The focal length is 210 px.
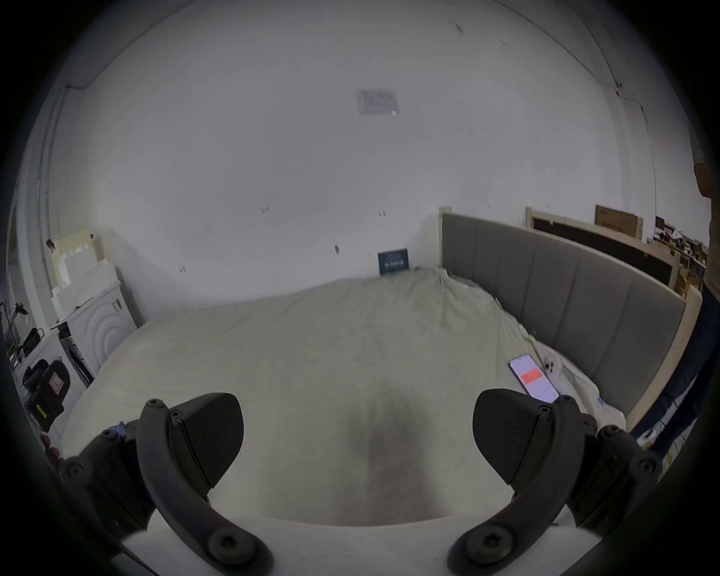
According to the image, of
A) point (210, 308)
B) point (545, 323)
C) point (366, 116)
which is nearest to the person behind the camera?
point (545, 323)

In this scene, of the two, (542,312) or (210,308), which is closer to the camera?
(542,312)

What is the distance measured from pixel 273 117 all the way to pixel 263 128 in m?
0.07

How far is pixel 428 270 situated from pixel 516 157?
1.11 meters

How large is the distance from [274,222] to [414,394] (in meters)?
1.02

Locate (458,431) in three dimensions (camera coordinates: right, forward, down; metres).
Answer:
(0.203, 0.348, 0.297)

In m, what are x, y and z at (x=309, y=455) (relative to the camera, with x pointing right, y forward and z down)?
(-0.105, 0.342, 0.343)

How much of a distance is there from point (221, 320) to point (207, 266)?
0.39 m

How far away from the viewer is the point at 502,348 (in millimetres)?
512

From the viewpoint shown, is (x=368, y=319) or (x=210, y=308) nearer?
(x=368, y=319)

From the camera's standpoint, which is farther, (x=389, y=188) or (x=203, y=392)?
(x=389, y=188)

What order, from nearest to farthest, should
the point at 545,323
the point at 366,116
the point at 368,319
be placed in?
the point at 545,323
the point at 368,319
the point at 366,116

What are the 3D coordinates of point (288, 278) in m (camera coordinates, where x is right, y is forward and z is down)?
(-0.405, 1.159, -0.060)

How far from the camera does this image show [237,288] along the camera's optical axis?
112.9cm

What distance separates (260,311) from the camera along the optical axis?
0.96 meters

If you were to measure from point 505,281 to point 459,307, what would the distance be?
0.658 ft

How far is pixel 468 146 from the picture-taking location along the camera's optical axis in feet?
3.29

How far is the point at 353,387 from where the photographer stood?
503 mm

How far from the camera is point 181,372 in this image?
55.5cm

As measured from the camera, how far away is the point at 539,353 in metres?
0.44

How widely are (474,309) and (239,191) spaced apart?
1.24 m

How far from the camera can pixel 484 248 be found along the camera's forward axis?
746 mm

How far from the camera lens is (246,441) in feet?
1.19
